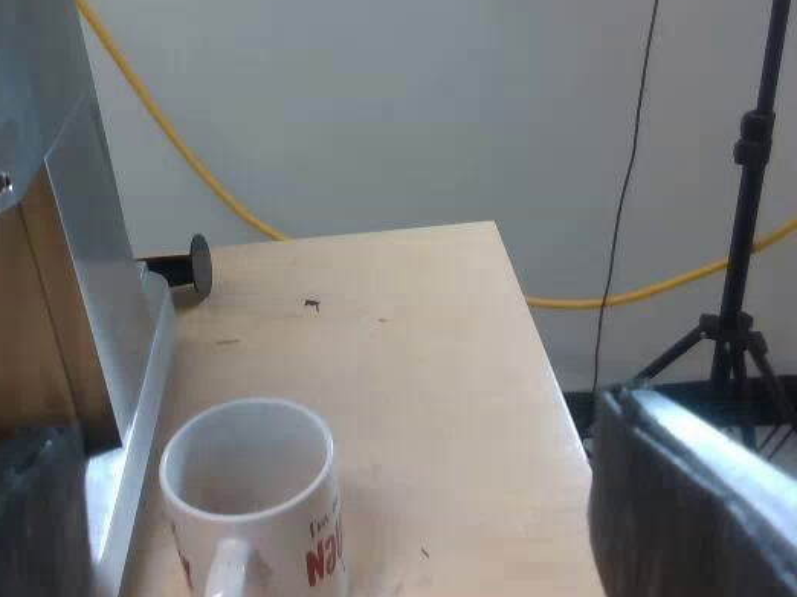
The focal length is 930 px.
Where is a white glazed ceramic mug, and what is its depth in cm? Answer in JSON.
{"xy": [249, 481], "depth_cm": 49.3}
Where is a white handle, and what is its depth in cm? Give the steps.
Pixel: (232, 564)
Edges: (207, 574), (247, 575)
Size in the image = √((247 − 207)² + (575 − 574)²) = 40 px
True size ≈ 1.7 cm
Depth = focal length × true size ÷ size in the image = 930 × 1.7 ÷ 40 = 39.5 cm
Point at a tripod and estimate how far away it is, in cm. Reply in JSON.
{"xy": [730, 329], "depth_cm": 118.0}
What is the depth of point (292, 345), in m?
0.673
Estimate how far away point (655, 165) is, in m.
1.199
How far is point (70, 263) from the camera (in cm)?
46.7
